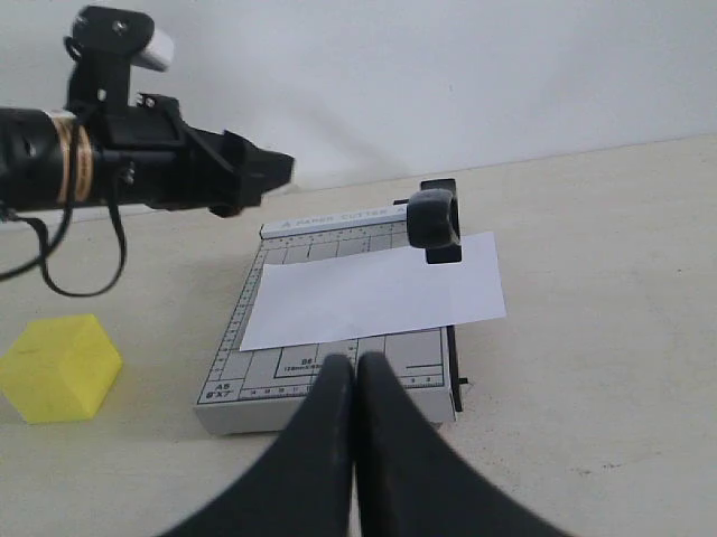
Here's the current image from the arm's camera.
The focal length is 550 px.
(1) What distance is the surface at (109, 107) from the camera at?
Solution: 0.341 m
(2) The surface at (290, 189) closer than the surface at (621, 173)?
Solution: no
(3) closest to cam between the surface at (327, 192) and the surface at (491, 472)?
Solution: the surface at (491, 472)
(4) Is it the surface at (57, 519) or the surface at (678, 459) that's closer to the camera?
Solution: the surface at (678, 459)
